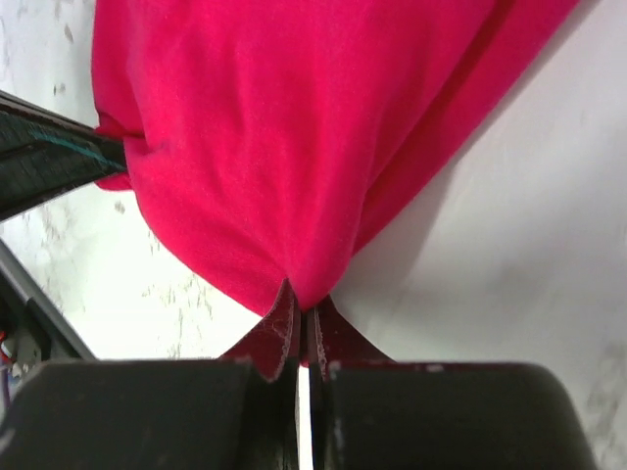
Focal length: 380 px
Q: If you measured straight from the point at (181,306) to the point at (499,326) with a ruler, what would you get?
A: My estimate is 16.1 centimeters.
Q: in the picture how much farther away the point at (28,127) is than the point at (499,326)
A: Estimated 4.8 centimeters.
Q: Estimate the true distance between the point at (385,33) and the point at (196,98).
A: ~7.7 centimeters
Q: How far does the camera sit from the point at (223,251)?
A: 15.8 centimeters, roughly.
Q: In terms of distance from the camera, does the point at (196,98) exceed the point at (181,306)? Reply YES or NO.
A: NO
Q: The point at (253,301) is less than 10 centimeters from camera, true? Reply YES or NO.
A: NO
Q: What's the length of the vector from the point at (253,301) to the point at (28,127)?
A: roughly 12.4 centimeters
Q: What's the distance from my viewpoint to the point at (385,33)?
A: Its depth is about 10.6 centimeters.
